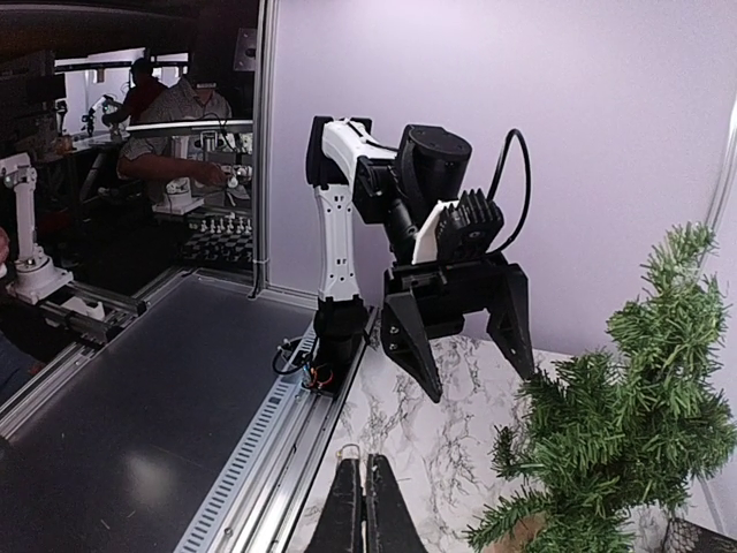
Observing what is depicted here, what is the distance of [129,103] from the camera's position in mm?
2696

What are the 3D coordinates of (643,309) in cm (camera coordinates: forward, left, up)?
(26.6, -23.2, -2.9)

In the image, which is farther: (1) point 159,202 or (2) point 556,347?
(1) point 159,202

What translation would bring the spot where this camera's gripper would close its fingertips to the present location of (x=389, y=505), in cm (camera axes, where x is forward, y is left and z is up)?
(-2.3, -0.5, 0.5)

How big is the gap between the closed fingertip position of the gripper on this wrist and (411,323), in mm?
183

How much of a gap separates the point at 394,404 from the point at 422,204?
444mm

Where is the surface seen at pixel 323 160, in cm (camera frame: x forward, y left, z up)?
(61.0, 5.6, 17.8)

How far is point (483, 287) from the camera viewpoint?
30.2cm

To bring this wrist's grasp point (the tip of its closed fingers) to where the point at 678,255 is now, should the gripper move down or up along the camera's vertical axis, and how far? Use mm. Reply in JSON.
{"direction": "up", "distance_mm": 66}

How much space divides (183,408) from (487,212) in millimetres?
587

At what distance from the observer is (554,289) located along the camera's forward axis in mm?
814

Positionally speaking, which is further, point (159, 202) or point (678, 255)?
point (159, 202)

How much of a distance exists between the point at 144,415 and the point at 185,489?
0.17m

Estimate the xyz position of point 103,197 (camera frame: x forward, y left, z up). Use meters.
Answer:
(3.182, 2.417, 0.717)

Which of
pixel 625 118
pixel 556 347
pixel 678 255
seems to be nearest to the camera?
pixel 678 255

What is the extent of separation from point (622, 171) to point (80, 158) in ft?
12.78

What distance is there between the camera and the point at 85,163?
117.59 inches

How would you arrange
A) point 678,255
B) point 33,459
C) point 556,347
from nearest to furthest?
point 678,255
point 33,459
point 556,347

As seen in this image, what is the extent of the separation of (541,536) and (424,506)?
0.22 meters

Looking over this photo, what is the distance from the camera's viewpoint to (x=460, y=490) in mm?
512

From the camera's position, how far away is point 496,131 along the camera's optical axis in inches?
27.88

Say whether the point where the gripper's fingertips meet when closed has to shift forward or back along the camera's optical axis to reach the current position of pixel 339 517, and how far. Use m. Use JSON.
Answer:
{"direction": "back", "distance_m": 0.027}

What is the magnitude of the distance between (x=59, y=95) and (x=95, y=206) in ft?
3.70

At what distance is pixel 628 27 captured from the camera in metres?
0.55

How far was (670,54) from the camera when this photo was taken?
0.54 metres

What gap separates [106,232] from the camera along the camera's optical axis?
3156 millimetres

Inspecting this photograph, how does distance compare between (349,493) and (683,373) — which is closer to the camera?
(349,493)
